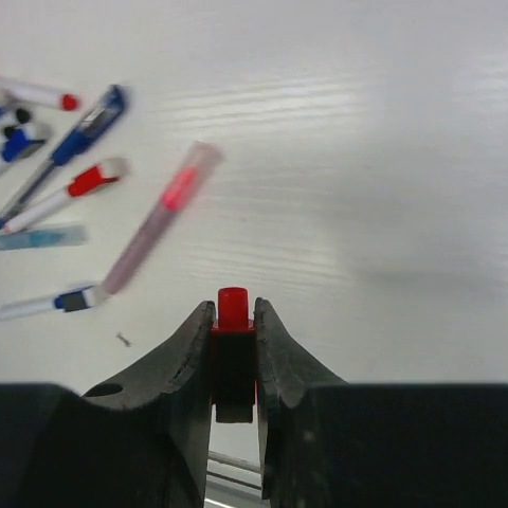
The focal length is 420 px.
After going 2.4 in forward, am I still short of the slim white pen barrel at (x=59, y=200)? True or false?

true

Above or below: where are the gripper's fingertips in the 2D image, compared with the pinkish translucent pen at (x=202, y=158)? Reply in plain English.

The gripper's fingertips appear below the pinkish translucent pen at (x=202, y=158) in the 2D image.

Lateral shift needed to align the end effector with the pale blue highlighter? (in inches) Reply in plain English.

The horizontal offset in the image from the tool tip to the pale blue highlighter is 4.3 in left.

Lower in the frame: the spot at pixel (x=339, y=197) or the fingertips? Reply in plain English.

The fingertips are lower in the frame.

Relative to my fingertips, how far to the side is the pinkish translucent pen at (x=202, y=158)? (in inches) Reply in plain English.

In the left-right direction, the pinkish translucent pen is displaced from the claw by 0.8 in left.

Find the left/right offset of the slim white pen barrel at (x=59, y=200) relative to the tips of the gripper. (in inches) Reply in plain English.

Measured left/right from the fingertips, the slim white pen barrel at (x=59, y=200) sits 4.5 in left.

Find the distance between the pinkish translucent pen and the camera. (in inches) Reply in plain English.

The image puts the pinkish translucent pen at a depth of 8.8 in.

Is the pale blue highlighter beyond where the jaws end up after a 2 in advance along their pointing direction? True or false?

true

